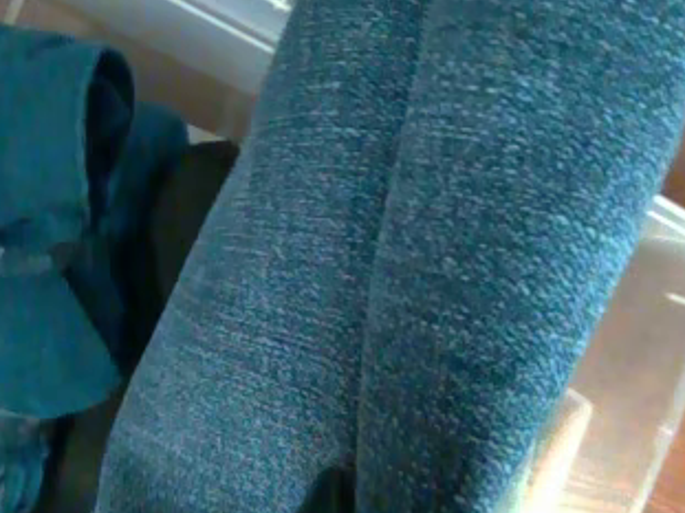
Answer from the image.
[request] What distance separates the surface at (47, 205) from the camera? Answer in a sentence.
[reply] In camera coordinates, the surface at (47, 205) has a depth of 23.0 cm.
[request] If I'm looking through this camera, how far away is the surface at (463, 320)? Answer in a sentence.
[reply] The depth of the surface at (463, 320) is 7.8 cm.
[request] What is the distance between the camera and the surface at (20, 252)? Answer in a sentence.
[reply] In camera coordinates, the surface at (20, 252) has a depth of 23.7 cm.
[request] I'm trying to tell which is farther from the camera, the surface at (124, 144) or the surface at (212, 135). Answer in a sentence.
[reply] As for the surface at (124, 144) and the surface at (212, 135), the farther away is the surface at (212, 135).
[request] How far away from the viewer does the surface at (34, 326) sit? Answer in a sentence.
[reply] The surface at (34, 326) has a depth from the camera of 24.6 cm.
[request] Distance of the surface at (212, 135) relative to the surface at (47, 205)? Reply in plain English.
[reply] Straight-line distance, the surface at (47, 205) to the surface at (212, 135): 10.6 cm.
